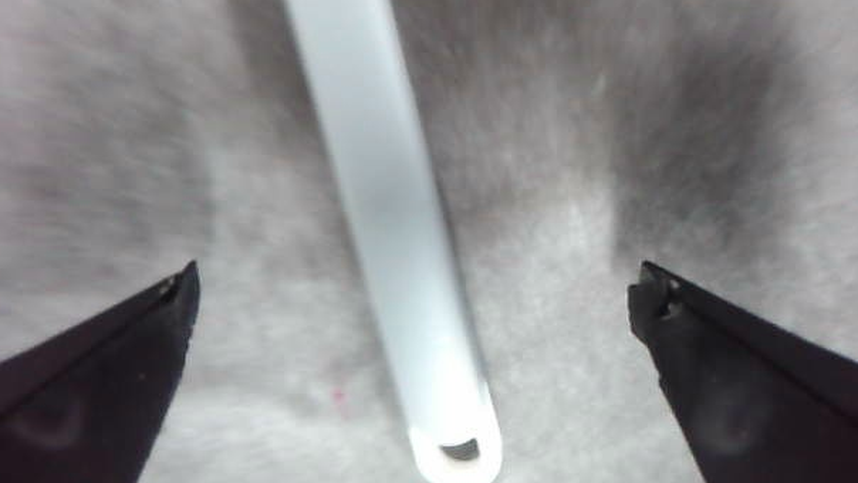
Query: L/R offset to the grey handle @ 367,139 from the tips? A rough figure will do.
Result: Left: 1cm
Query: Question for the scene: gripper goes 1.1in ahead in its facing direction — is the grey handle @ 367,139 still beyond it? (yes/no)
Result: No
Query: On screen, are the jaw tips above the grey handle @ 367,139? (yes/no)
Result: No
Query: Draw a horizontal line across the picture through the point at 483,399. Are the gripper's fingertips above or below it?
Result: Above
